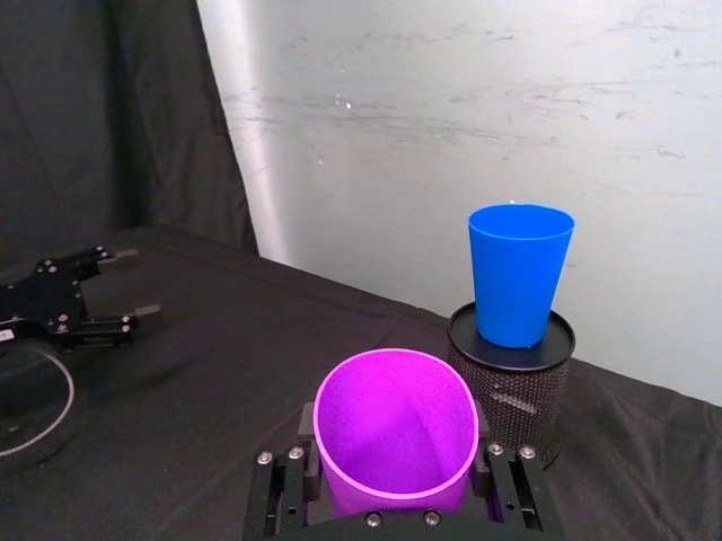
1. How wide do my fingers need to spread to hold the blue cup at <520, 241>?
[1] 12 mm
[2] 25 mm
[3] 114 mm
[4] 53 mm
4
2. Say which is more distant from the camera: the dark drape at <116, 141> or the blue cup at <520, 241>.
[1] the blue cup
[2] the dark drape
2
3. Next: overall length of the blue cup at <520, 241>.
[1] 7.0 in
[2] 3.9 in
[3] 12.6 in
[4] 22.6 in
2
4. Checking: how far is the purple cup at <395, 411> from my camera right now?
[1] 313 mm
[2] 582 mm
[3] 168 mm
3
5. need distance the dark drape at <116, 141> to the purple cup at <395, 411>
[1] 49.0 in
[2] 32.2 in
2
